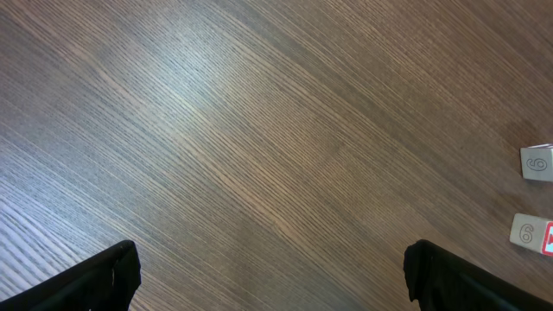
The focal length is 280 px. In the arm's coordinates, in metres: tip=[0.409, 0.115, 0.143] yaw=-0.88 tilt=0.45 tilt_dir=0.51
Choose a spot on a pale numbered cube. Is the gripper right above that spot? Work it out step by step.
Pale numbered cube: pixel (537, 155)
Spot straight below the gripper: (261, 191)
Gap right in the image ≈ 0.252 m
Gap up in the image ≈ 0.035 m
Image right, in the arm's axes = (cos(yaw), sin(yaw)) = (cos(-0.88), sin(-0.88)) = (0.637, -0.771)
Image up, in the arm's axes = (-sin(yaw), cos(yaw)) = (0.771, 0.637)
Move = gap right × image right + gap up × image up = 0.252 × (0.637, -0.771) + 0.035 × (0.771, 0.637) = (0.188, -0.172) m
New position = tip + move = (0.409, 0.115) + (0.188, -0.172) = (0.597, -0.057) m
Length of the move = √(0.188² + (-0.172)²) = 0.255 m
Lined up (within 0.02 m)? 0.255 ≥ 0.02, so no
